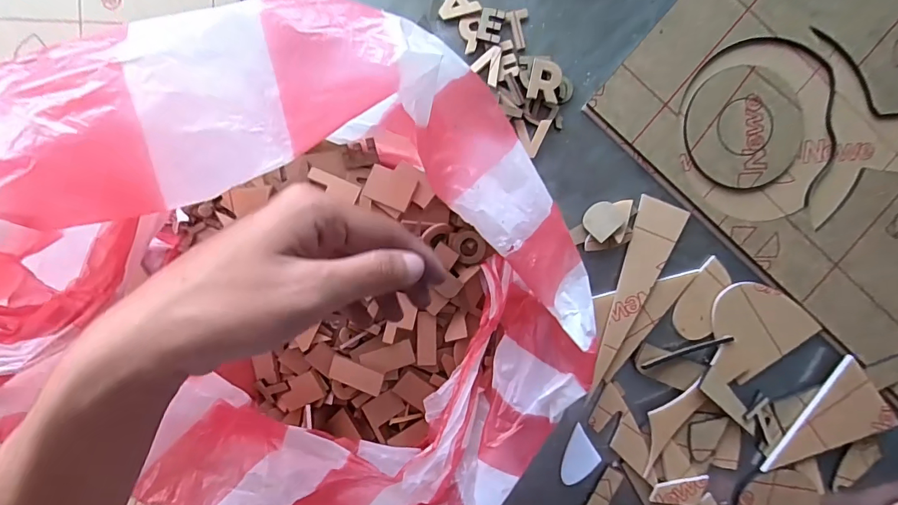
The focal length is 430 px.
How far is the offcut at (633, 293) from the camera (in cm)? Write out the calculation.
Edges: (657, 198), (593, 390)
Physical size ≈ 16.5 cm
Size in the image = √((657 - 593)² + (390 - 198)²) = 202 px
Depth = focal length · physical size / size in the image = 430 · 16.5 / 202 = 35.1 cm
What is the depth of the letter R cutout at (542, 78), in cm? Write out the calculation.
Edges: (554, 62), (545, 102)
Physical size ≈ 3.1 cm
Size in the image = √((554 - 545)² + (102 - 62)²) = 41 px
Depth = focal length · physical size / size in the image = 430 · 3.1 / 41 = 32.5 cm
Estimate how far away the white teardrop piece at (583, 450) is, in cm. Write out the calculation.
Edges: (577, 423), (577, 483)
Physical size ≈ 5.1 cm
Size in the image = 483 - 423 = 60 px
Depth = focal length · physical size / size in the image = 430 · 5.1 / 60 = 36.5 cm
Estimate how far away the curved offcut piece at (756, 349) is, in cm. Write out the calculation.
Edges: (783, 293), (712, 401)
Physical size ≈ 10.6 cm
Size in the image = √((783 - 712)² + (401 - 293)²) = 129 px
Depth = focal length · physical size / size in the image = 430 · 10.6 / 129 = 35.3 cm
